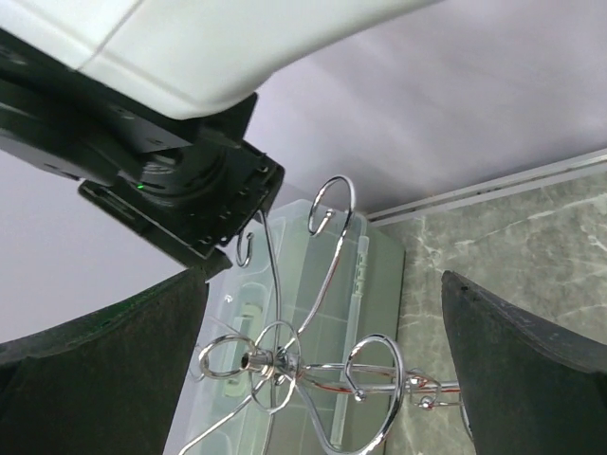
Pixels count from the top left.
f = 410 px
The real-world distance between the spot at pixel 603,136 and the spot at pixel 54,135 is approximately 56.3 cm.
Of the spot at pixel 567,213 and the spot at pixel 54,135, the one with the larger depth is the spot at pixel 567,213.
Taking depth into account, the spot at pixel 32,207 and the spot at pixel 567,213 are 66.1 cm apart.
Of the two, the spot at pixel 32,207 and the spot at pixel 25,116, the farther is the spot at pixel 32,207.
